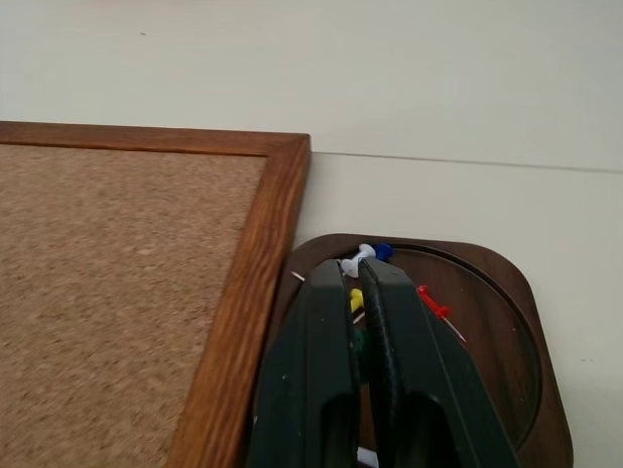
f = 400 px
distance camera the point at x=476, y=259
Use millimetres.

The camera is 153 mm from the point at x=476, y=259.

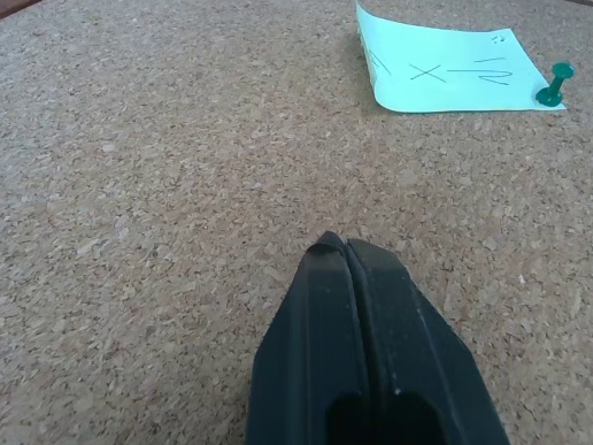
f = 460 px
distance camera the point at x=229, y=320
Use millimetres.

The camera is 97 mm from the point at x=229, y=320.

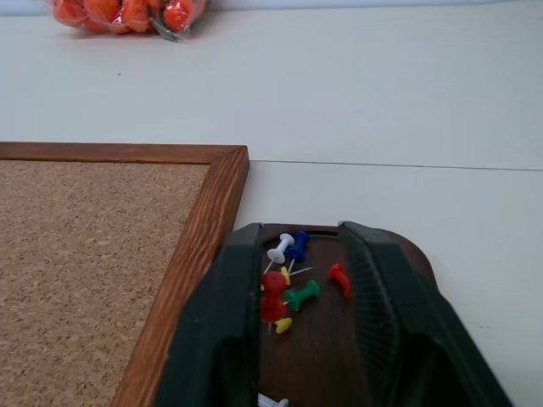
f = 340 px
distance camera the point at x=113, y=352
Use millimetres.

The camera is 117 mm from the point at x=113, y=352.

